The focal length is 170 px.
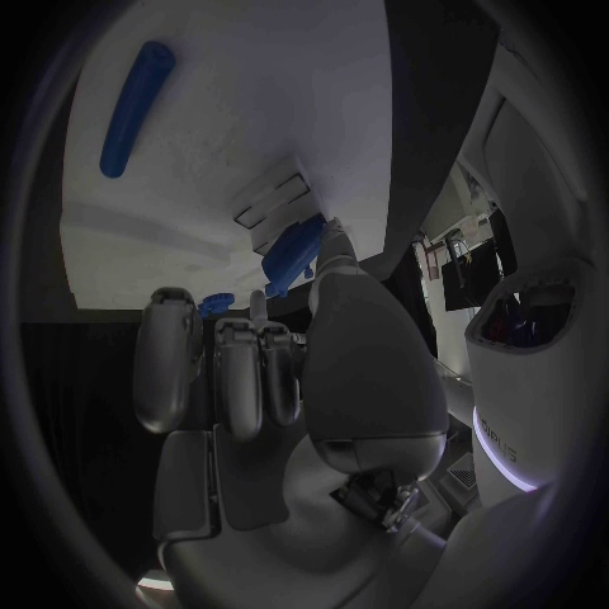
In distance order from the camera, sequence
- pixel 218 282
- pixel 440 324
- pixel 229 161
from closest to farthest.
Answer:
pixel 229 161
pixel 218 282
pixel 440 324

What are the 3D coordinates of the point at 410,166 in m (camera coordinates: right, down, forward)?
(0.097, -0.096, 0.113)

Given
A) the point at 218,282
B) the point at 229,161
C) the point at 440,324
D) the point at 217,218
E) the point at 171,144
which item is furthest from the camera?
the point at 440,324

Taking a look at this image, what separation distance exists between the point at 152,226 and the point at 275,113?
4.30 inches

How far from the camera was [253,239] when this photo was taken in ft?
0.46

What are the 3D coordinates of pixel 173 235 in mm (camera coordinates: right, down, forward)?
(-105, -45, 113)

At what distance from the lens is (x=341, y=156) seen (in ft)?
0.33

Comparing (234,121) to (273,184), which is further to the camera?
(273,184)

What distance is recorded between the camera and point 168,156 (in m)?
0.06

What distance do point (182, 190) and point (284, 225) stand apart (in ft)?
0.26

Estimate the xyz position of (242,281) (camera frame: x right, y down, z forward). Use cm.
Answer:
(-9.2, -2.9, 26.4)

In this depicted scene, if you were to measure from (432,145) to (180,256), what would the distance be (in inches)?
8.95

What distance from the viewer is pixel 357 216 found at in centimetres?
17.4

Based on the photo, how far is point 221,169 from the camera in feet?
0.28

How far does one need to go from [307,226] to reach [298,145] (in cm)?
5.0

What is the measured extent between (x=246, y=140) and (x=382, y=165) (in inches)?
4.06

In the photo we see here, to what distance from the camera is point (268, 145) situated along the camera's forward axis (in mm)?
81

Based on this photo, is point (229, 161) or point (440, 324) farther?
point (440, 324)

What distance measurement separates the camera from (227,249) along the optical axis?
16.9 cm

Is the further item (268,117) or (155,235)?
(155,235)

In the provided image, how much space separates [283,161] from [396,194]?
125 millimetres

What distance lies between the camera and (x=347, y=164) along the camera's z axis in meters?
0.11

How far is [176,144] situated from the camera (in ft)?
0.19
